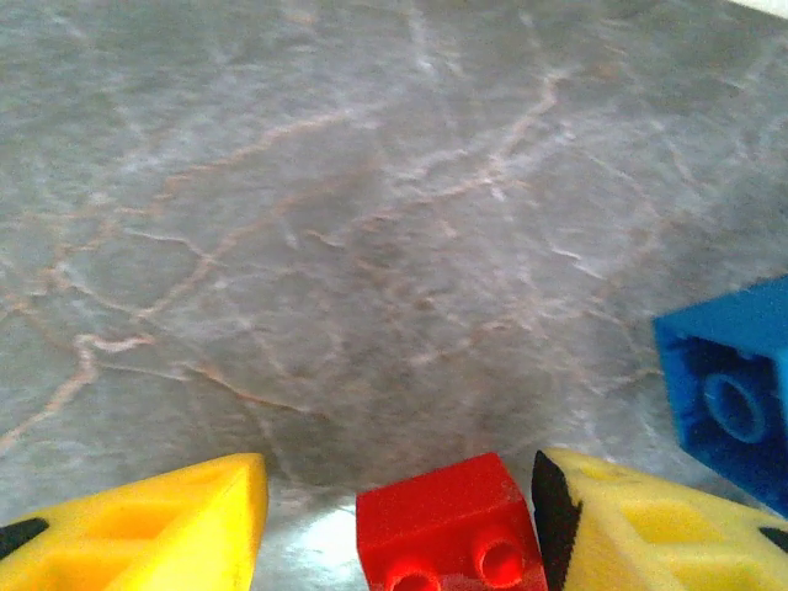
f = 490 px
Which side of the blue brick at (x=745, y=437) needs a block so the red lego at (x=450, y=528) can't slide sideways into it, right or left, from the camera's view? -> left
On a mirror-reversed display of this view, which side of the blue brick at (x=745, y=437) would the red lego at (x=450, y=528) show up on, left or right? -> right
